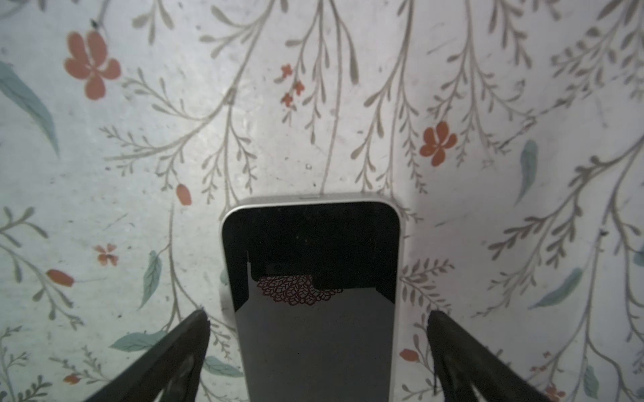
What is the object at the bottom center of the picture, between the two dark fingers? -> A phone
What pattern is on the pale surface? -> It has a floral print of thin branching stems with small leaves and reddish-orange flowers.
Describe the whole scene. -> A phone with a pale frame and a dark, reflective screen lies on a light surface printed with flowers and branches. Two dark gripper fingers reach in from the bottom edge, one on each side of the phone. The corners of the picture are darker than the middle.
Quick one: depth of the spot at pixel column 190, row 28? -> approx. 7.4 centimeters
If I'm looking through this camera, how far away is the phone at column 313, row 278? -> approx. 10.2 centimeters
